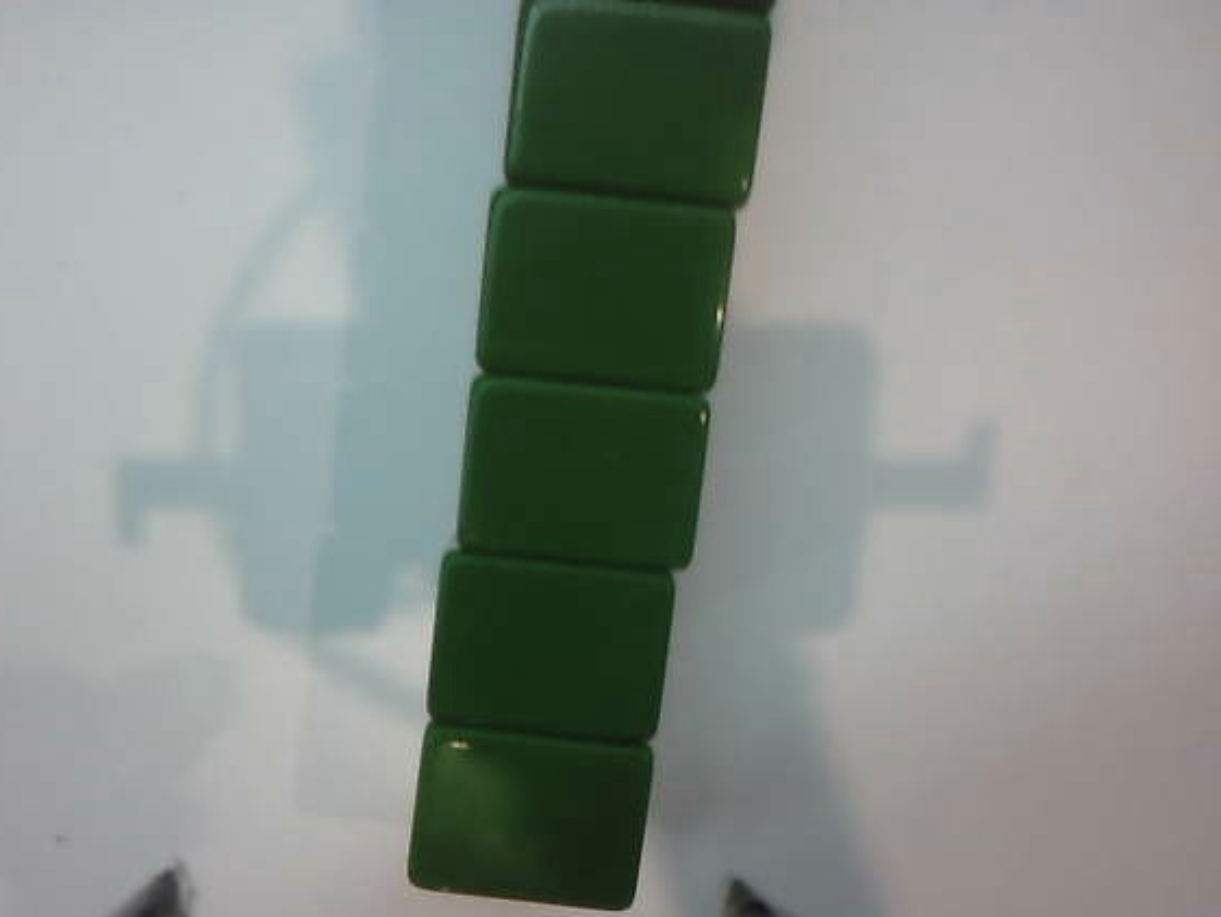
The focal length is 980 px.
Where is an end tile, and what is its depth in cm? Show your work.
Pixel: (531, 815)
Edges: (416, 805), (643, 830)
Span in the image = √((643 − 416)² + (830 − 805)²) = 228 px
Physical span ≈ 4.3 cm
Depth = focal length × physical span / span in the image = 980 × 4.3 / 228 = 18.5 cm
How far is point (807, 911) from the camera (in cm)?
23.6
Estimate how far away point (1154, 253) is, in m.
0.218
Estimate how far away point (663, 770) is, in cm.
23.2
